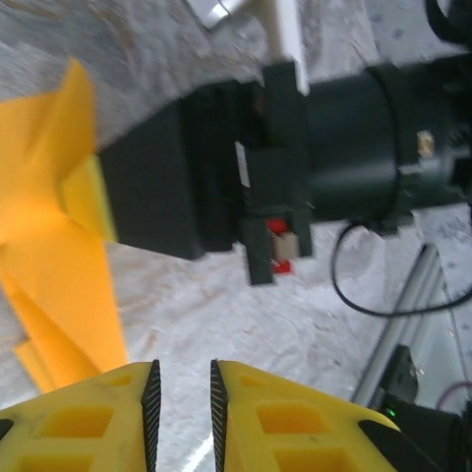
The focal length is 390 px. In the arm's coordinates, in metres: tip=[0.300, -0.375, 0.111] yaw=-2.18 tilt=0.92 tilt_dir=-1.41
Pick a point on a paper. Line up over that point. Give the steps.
Paper: pixel (10, 152)
Where the gripper would land: (31, 344)
Error right in the picture: about -0.013 m
Error up in the picture: about 0.080 m
Picture right, in the arm's axes = (cos(yaw), sin(yaw)) = (cos(-2.18), sin(-2.18)) = (-0.572, -0.820)
Picture up, in the arm's axes = (-sin(yaw), cos(yaw)) = (0.820, -0.572)
Move = error right * picture right + error up * picture up = -0.013 * (-0.572, -0.820) + 0.080 * (0.820, -0.572) = (0.073, -0.035) m
Target = tip + move = (0.300, -0.375) + (0.073, -0.035) = (0.373, -0.410) m
Length of the move = sqrt(0.073^2 + (-0.035)^2) = 0.081 m
Already lined up (within 0.02 m)? 0.081 >= 0.02, so no
